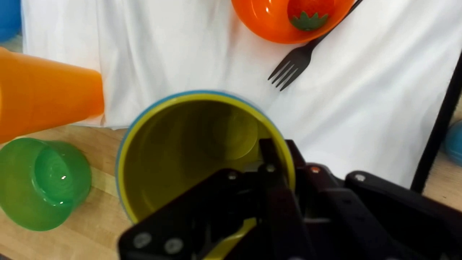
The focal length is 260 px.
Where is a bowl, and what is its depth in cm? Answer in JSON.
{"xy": [263, 21], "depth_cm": 28.7}
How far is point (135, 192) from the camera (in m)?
0.158
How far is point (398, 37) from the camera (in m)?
0.274
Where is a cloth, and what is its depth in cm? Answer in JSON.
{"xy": [343, 108], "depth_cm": 29.4}
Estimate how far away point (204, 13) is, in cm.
30.7
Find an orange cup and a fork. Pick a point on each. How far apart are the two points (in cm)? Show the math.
Orange cup: at (54, 94), depth ≈ 24.6 cm
Fork: at (296, 61), depth ≈ 29.6 cm
Difference across the image ≈ 24.0 cm
Depth difference = 29.6 - 24.6 = 5.0 cm
Distance = √(difference across the image² + depth difference²) = √(24.0² + 5.0²) = 24.5 cm
